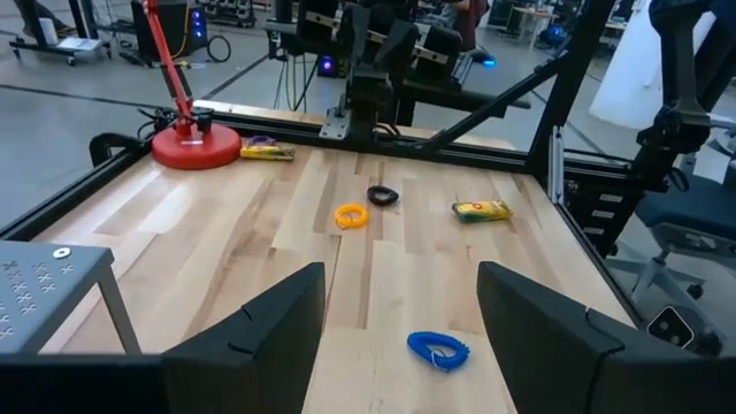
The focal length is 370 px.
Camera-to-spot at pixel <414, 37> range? About 16.1 inches.
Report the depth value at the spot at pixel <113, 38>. Approximately 162.0 inches.
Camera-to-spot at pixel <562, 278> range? It's about 19.3 inches away.
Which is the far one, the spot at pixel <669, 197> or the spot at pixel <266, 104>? The spot at pixel <266, 104> is further away.
